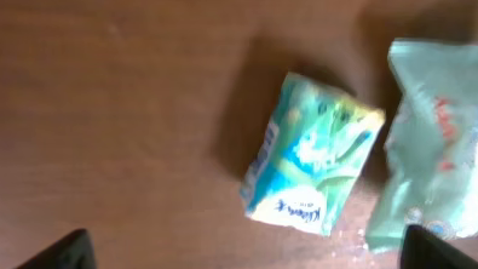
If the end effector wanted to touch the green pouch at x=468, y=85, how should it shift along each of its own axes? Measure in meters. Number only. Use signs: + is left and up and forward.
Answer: -0.103, 0.002, 0.100
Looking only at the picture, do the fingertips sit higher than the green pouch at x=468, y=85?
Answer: no
